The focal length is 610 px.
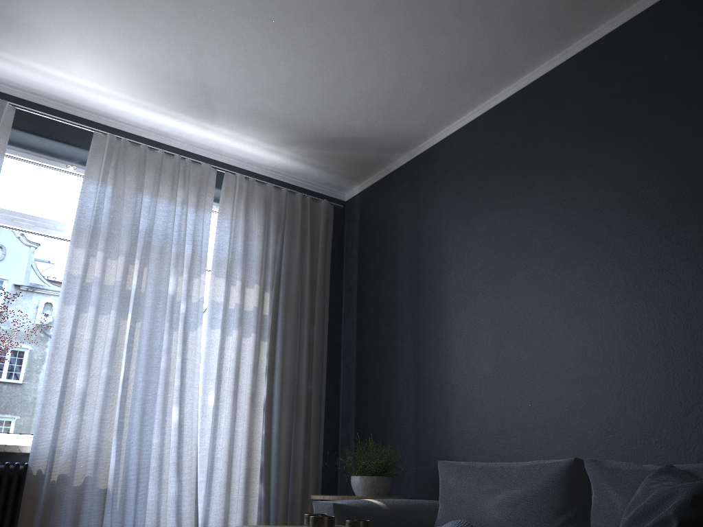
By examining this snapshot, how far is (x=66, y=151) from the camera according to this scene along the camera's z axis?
403 cm

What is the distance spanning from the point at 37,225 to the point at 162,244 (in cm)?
80

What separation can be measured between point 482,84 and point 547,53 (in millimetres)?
424

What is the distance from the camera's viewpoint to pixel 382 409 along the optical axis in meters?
4.17

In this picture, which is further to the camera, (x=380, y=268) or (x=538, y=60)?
(x=380, y=268)

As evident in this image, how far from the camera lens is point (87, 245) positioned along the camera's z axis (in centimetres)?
365

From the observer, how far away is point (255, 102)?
3949mm

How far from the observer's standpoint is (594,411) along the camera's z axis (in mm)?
2835

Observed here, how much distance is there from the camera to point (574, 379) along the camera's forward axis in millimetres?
2954

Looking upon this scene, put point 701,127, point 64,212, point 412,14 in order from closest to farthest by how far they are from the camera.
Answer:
1. point 701,127
2. point 412,14
3. point 64,212

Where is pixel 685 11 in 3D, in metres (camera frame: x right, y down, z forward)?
(1.57, -1.23, 2.86)

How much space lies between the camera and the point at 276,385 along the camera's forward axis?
412 cm

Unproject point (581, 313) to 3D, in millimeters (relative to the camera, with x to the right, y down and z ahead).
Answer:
(1134, 201, 2997)

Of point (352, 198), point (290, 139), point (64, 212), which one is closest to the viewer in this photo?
point (64, 212)

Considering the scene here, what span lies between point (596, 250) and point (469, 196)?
1049 millimetres

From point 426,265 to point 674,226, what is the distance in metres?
1.68

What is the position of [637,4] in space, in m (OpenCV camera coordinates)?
(1.44, -1.36, 3.07)

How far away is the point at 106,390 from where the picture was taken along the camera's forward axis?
11.5 ft

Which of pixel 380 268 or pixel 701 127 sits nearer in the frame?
pixel 701 127

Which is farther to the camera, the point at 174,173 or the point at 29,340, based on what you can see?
the point at 174,173

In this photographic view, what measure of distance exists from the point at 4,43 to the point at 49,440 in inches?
88.5

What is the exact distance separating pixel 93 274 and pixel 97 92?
1189 mm

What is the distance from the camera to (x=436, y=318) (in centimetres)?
389
